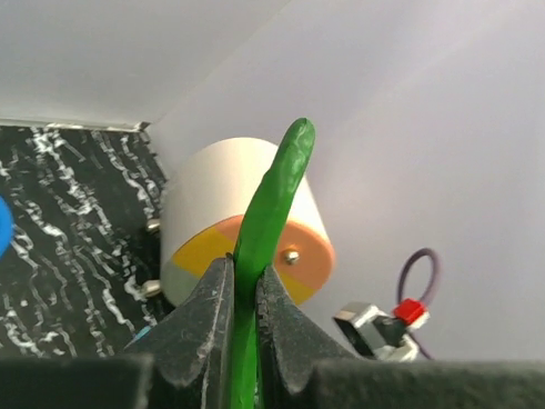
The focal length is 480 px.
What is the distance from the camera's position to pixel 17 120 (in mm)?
688

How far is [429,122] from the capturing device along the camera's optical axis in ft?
2.559

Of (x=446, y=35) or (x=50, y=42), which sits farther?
(x=446, y=35)

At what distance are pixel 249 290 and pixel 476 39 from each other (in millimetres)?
739

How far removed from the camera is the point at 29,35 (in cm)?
58.0

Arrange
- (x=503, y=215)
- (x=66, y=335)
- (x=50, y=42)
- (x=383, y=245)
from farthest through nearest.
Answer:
1. (x=383, y=245)
2. (x=503, y=215)
3. (x=50, y=42)
4. (x=66, y=335)

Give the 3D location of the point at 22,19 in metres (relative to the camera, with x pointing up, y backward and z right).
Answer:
(0.217, -0.551, -0.293)

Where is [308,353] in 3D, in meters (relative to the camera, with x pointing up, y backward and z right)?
(-0.025, -0.079, 0.006)

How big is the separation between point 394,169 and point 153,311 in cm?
44.7

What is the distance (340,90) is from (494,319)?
17.61 inches

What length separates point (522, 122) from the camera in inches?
28.60

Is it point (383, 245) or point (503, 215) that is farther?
point (383, 245)

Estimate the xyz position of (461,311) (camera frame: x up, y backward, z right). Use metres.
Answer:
(-0.172, -0.778, 0.302)

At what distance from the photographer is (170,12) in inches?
27.87

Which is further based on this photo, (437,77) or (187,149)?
(187,149)

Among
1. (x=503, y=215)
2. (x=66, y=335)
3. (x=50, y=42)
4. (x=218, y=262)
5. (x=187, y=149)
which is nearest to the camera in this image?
(x=218, y=262)

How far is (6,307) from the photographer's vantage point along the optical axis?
0.508 meters

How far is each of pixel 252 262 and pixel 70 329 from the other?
50.0 centimetres

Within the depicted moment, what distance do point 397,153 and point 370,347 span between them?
0.498 metres

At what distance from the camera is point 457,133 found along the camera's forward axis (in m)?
0.764

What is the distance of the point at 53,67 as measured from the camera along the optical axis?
0.659 metres

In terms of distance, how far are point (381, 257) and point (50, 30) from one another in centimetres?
60.4

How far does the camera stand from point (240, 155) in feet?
2.232
